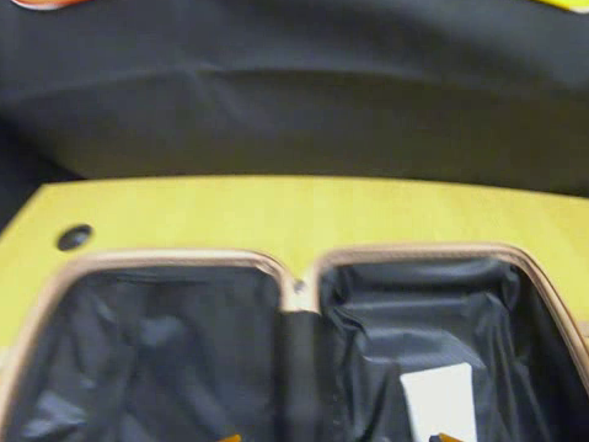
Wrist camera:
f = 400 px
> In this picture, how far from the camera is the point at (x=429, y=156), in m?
0.507 m
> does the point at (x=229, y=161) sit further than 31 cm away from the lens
yes
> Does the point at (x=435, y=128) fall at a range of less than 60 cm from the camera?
yes
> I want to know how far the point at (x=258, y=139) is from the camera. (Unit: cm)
49.9 cm
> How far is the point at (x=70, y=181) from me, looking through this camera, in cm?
53.9 cm
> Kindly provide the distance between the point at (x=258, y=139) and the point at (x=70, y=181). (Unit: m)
0.308 m
